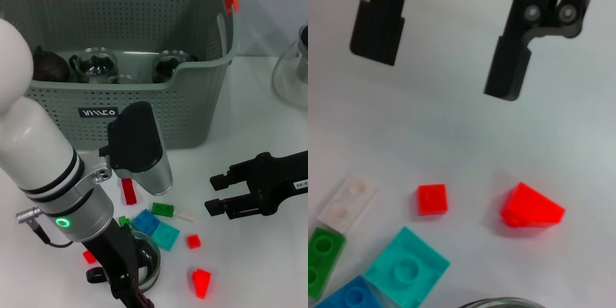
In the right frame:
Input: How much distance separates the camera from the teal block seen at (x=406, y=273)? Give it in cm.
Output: 20.6 cm
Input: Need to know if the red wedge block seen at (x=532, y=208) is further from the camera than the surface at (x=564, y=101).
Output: No
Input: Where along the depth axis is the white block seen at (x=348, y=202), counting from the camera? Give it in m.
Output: 0.215 m
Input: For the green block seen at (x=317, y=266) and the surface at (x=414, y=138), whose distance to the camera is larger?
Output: The surface at (x=414, y=138)
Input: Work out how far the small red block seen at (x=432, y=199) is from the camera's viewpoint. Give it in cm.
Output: 22.3 cm
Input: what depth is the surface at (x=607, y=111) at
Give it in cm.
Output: 28.1 cm
